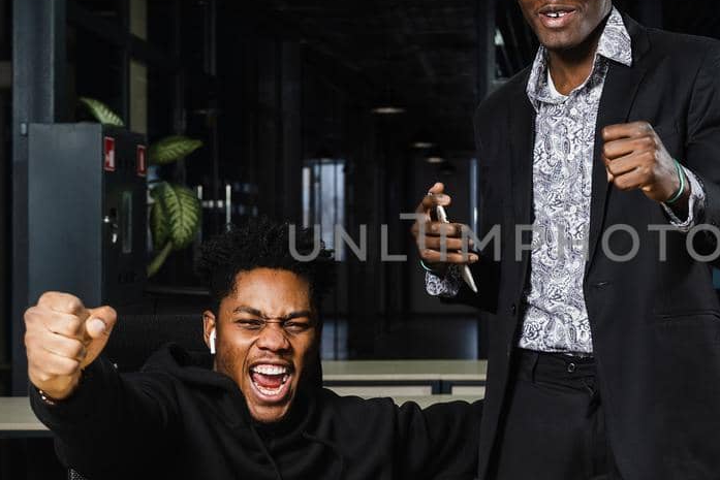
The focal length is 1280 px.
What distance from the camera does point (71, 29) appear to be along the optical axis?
5.83 metres

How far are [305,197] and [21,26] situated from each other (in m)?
7.16

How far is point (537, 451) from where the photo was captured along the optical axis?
199cm

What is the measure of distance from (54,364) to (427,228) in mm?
590

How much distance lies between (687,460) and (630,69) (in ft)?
2.02

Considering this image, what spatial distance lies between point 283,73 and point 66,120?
511 centimetres

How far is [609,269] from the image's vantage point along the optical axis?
193 cm

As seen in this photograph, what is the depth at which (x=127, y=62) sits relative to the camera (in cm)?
662

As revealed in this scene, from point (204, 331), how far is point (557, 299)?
0.69 metres

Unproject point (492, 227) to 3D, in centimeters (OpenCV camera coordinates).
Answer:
(22, -2, 211)

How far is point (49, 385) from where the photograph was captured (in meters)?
1.66

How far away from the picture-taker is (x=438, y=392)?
431 centimetres

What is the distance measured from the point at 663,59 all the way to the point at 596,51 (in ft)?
0.37

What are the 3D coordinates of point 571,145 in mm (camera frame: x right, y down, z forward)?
(342, -154, 2045)

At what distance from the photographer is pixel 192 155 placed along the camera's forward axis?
299 inches

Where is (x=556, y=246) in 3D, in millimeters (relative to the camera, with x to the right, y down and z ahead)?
(315, 10, 2033)

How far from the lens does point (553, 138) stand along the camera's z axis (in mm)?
2068

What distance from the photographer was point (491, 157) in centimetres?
215
